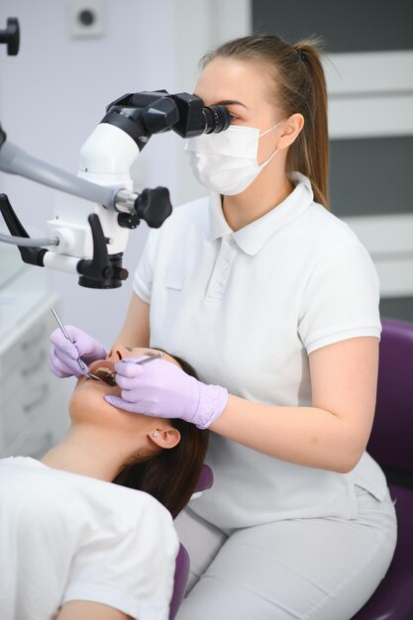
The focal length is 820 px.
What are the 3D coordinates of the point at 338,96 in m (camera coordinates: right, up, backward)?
(0.45, 0.73, -2.79)

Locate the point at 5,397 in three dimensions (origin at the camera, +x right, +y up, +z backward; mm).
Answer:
(-497, -216, -2023)

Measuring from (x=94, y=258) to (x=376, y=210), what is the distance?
6.81ft

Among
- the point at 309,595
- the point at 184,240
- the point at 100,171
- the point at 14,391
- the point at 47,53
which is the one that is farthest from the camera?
the point at 47,53

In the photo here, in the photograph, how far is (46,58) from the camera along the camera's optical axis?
264 centimetres

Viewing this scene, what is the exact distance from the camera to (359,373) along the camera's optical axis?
136cm

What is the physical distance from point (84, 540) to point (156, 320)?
542mm

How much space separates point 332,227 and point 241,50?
355 mm

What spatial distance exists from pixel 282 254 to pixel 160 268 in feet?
0.90

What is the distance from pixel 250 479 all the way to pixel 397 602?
1.07 ft

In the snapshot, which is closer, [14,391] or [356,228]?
[14,391]

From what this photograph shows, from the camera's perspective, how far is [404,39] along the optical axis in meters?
2.83

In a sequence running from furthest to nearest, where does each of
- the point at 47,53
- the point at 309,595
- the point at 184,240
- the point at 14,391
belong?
1. the point at 47,53
2. the point at 14,391
3. the point at 184,240
4. the point at 309,595

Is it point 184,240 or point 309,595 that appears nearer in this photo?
point 309,595

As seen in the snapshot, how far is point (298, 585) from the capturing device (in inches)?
52.5

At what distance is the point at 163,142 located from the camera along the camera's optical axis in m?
2.71

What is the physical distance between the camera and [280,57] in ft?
4.84

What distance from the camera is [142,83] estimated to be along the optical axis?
2.66 m

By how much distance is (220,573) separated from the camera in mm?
1372

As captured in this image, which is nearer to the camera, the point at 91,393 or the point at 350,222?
the point at 91,393

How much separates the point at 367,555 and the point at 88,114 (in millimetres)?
1781

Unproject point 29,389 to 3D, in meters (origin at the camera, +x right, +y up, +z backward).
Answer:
(-0.47, -0.21, -2.18)

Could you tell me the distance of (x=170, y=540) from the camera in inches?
47.4
